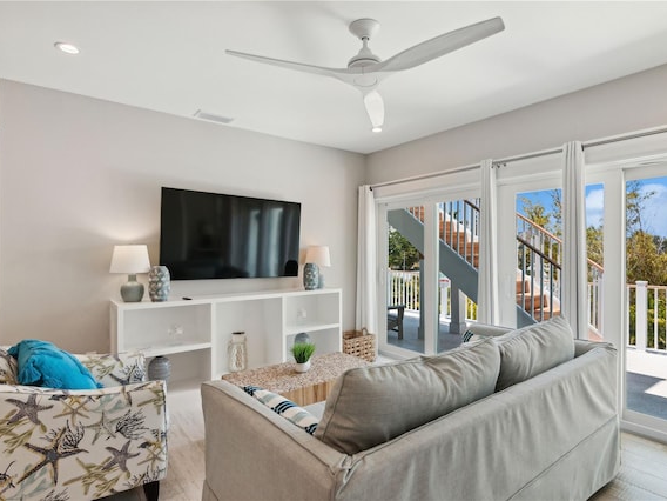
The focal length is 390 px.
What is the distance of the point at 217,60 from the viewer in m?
2.59

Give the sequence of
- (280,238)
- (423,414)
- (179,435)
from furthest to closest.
(280,238)
(179,435)
(423,414)

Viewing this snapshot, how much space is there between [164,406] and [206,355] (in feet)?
5.94

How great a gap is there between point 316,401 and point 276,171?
2644 millimetres

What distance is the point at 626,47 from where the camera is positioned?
7.68ft

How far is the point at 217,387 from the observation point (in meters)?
1.51

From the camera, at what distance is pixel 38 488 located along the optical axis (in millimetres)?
1648

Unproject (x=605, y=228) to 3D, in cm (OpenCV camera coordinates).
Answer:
(206, -17, 286)

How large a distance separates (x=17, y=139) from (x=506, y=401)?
3.70 meters

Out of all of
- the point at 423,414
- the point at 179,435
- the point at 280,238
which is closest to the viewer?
the point at 423,414

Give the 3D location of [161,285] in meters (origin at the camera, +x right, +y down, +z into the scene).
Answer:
(-1.44, 0.29, 3.28)

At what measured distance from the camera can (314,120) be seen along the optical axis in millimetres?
3729

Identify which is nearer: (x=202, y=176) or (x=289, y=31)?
(x=289, y=31)

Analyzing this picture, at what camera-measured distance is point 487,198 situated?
3490mm

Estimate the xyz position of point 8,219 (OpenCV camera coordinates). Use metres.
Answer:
(-2.44, -0.23, 2.97)

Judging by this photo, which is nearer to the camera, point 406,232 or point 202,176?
point 202,176

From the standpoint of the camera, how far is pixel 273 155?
425 centimetres

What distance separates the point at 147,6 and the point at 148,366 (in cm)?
272

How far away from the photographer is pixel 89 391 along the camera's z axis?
1.78 m

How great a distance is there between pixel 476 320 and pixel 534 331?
82.1 inches

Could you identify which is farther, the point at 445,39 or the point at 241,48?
the point at 241,48

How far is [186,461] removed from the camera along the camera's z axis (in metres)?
2.33

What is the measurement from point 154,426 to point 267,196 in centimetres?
275
